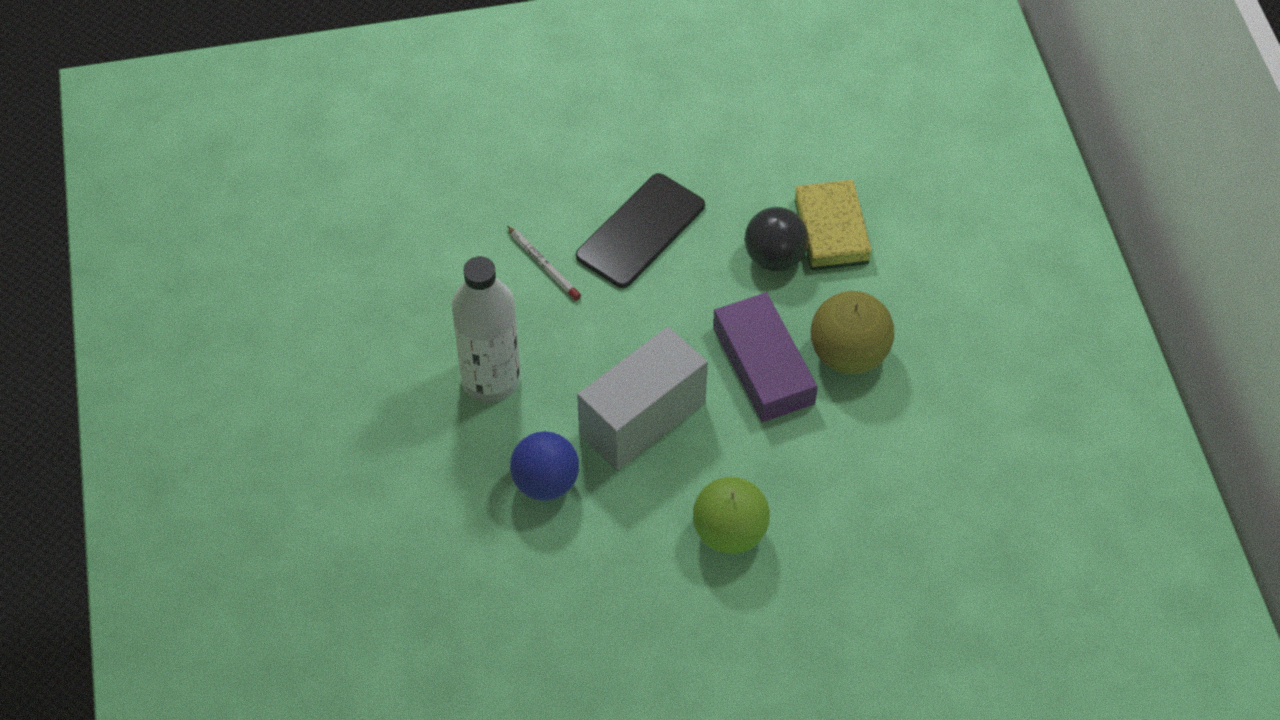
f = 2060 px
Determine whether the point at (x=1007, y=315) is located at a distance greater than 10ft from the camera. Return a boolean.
False
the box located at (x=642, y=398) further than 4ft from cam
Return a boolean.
True
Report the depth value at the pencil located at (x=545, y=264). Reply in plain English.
The distance between the lens and the pencil located at (x=545, y=264) is 7.0ft.
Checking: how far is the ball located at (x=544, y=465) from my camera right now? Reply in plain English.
Seen from the camera, the ball located at (x=544, y=465) lies at a depth of 6.4ft.
